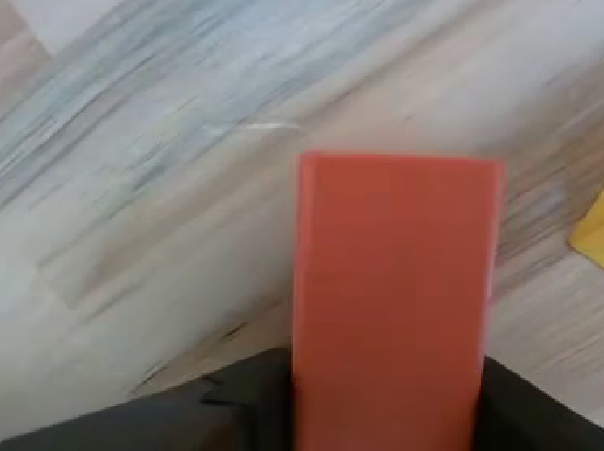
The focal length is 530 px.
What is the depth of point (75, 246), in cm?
11.2
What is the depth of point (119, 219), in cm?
11.1
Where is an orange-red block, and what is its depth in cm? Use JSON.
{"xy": [392, 335], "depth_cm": 8.6}
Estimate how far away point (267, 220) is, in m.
0.112
